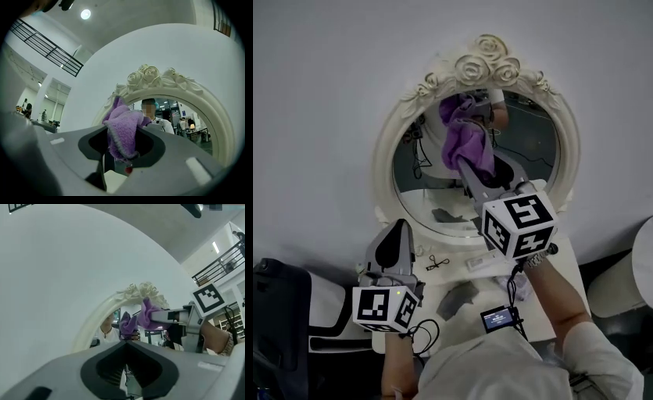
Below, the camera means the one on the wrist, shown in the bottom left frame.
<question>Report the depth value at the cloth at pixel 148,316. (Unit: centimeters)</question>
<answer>23.1 cm</answer>
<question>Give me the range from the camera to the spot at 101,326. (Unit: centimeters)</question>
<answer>25.6 cm</answer>
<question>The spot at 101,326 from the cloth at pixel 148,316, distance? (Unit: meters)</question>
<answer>0.151 m</answer>
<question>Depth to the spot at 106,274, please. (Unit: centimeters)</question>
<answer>32.0 cm</answer>
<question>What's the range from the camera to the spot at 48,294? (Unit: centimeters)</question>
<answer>19.8 cm</answer>
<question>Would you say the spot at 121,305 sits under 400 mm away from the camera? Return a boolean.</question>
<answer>True</answer>
